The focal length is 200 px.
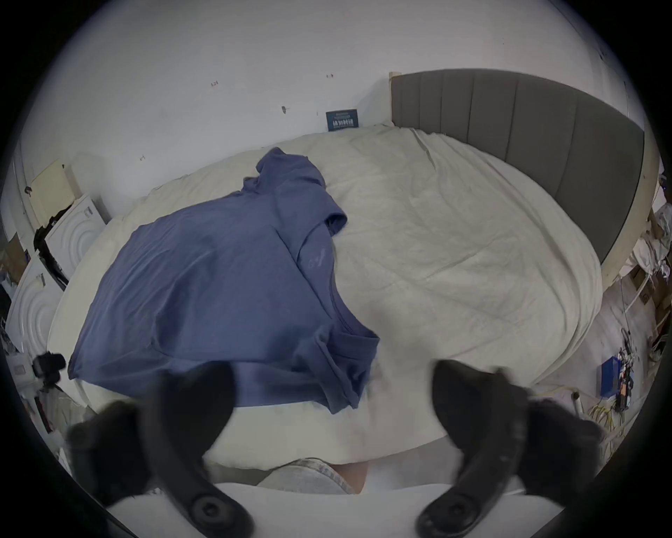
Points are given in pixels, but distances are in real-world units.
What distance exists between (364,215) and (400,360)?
21.4 cm

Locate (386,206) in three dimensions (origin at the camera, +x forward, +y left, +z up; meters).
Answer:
(0.308, -0.083, 0.103)

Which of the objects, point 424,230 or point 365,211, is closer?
point 424,230

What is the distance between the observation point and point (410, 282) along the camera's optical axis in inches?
8.21

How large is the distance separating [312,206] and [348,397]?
0.249 metres

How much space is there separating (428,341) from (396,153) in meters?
0.499

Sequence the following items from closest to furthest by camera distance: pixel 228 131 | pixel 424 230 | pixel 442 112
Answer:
1. pixel 424 230
2. pixel 442 112
3. pixel 228 131

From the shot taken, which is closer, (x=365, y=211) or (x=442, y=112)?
(x=365, y=211)

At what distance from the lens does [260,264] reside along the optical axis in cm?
24.1

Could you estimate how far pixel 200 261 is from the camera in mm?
254

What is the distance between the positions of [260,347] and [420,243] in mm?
228

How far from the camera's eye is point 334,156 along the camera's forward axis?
0.501m

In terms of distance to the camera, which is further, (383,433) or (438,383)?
(383,433)

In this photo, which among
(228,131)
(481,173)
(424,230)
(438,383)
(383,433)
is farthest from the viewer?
(228,131)

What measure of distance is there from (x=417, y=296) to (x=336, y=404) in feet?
0.429

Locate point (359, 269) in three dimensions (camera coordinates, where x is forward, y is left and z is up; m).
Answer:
(0.228, -0.028, 0.000)

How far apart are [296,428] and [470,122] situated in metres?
0.737

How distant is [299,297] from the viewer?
202 millimetres

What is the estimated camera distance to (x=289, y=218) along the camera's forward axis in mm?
285

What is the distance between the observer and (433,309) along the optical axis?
0.184 metres

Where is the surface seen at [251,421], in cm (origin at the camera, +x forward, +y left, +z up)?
(13.5, 7.7, -13.7)

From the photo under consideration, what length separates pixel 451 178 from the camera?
1.154 feet

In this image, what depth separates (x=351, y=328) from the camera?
178mm
